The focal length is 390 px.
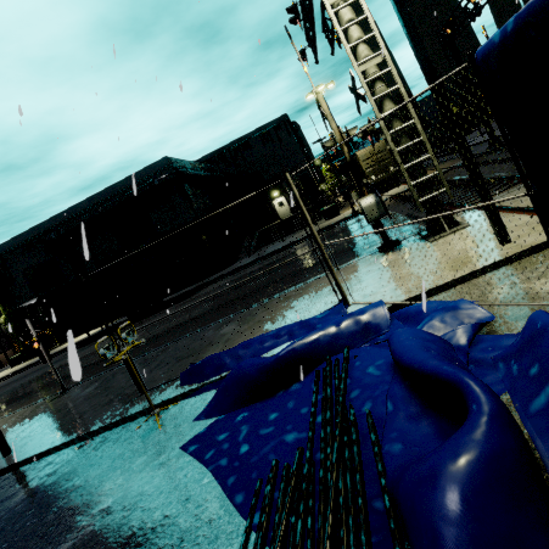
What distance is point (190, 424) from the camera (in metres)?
6.95

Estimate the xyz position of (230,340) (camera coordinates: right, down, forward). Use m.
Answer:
(-1.12, 1.64, 10.32)

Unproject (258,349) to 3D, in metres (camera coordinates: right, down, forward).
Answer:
(-0.31, 1.49, 8.15)

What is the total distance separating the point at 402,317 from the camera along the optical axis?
6.47 m

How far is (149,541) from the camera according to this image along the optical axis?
180 inches

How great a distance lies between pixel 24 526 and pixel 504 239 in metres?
9.27

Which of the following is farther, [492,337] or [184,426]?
[184,426]

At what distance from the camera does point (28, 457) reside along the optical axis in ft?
29.8

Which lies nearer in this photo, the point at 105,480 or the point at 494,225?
the point at 105,480

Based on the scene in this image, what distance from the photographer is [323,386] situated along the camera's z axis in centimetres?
552

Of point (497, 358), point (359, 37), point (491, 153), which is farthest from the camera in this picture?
point (491, 153)

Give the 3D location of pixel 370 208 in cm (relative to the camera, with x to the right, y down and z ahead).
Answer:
(278, -193, 1103)

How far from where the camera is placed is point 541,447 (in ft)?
10.3

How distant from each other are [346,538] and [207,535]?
5.78ft

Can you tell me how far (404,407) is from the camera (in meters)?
4.19

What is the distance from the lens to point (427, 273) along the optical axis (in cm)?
791

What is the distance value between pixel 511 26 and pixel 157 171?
32.3m

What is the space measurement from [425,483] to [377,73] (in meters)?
9.29

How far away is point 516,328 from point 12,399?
2312 cm

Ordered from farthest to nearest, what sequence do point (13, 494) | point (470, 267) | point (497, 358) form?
point (13, 494) > point (470, 267) > point (497, 358)

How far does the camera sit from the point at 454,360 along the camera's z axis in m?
4.30

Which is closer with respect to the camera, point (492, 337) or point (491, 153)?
point (492, 337)

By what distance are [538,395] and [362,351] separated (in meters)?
2.74
